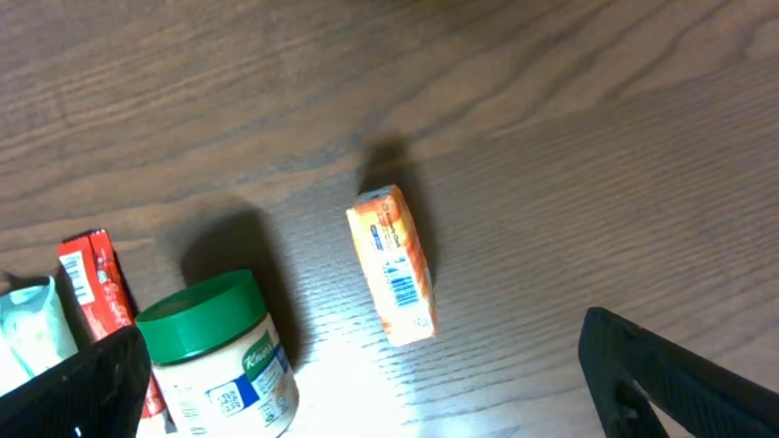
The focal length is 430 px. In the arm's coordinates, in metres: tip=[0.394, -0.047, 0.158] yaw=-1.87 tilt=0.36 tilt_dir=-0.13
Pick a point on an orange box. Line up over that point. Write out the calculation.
Orange box: pixel (388, 246)
Spot straight below the gripper: (368, 253)
Offset right in the image: about 0.009 m
Offset up in the image: about 0.004 m
Image right, in the arm's axes = (cos(yaw), sin(yaw)) = (cos(-1.87), sin(-1.87)) = (-0.295, -0.956)
Image up, in the arm's axes = (-sin(yaw), cos(yaw)) = (0.956, -0.295)
Move = offset right * image right + offset up * image up = 0.009 * (-0.295, -0.956) + 0.004 * (0.956, -0.295) = (0.001, -0.010) m
Target = tip + move = (0.394, -0.047) + (0.001, -0.010) = (0.395, -0.057) m
Distance to move = sqrt(0.001^2 + (-0.010)^2) = 0.010 m
Lined up before the move (within 0.02 m)? 0.010 < 0.02, so yes
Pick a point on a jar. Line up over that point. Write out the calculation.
Jar: pixel (220, 366)
Spot straight below the gripper: (368, 253)
Offset right in the image: about -0.072 m
Offset up in the image: about -0.056 m
Image right, in the arm's axes = (cos(yaw), sin(yaw)) = (cos(-1.87), sin(-1.87)) = (-0.295, -0.956)
Image up, in the arm's axes = (-sin(yaw), cos(yaw)) = (0.956, -0.295)
Move = offset right * image right + offset up * image up = -0.072 * (-0.295, -0.956) + (-0.056) * (0.956, -0.295) = (-0.032, 0.085) m
Target = tip + move = (0.394, -0.047) + (-0.032, 0.085) = (0.362, 0.038) m
Distance to move = sqrt((-0.032)^2 + 0.085^2) = 0.091 m
Lined up before the move (within 0.02 m)? 0.091 >= 0.02, so no
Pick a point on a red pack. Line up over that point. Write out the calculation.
Red pack: pixel (86, 252)
Spot straight below the gripper: (368, 253)
Offset right in the image: about -0.179 m
Offset up in the image: about -0.013 m
Image right, in the arm's axes = (cos(yaw), sin(yaw)) = (cos(-1.87), sin(-1.87)) = (-0.295, -0.956)
Image up, in the arm's axes = (-sin(yaw), cos(yaw)) = (0.956, -0.295)
Move = offset right * image right + offset up * image up = -0.179 * (-0.295, -0.956) + (-0.013) * (0.956, -0.295) = (0.040, 0.175) m
Target = tip + move = (0.394, -0.047) + (0.040, 0.175) = (0.434, 0.128) m
Distance to move = sqrt(0.040^2 + 0.175^2) = 0.180 m
Lined up before the move (within 0.02 m)? 0.180 >= 0.02, so no
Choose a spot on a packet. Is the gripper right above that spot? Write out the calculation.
Packet: pixel (9, 338)
Spot straight below the gripper: (368, 253)
Offset right in the image: about -0.220 m
Offset up in the image: about -0.064 m
Image right, in the arm's axes = (cos(yaw), sin(yaw)) = (cos(-1.87), sin(-1.87)) = (-0.295, -0.956)
Image up, in the arm's axes = (-sin(yaw), cos(yaw)) = (0.956, -0.295)
Move = offset right * image right + offset up * image up = -0.220 * (-0.295, -0.956) + (-0.064) * (0.956, -0.295) = (0.004, 0.229) m
Target = tip + move = (0.394, -0.047) + (0.004, 0.229) = (0.398, 0.182) m
Distance to move = sqrt(0.004^2 + 0.229^2) = 0.229 m
Lined up (within 0.02 m)? 0.229 >= 0.02, so no
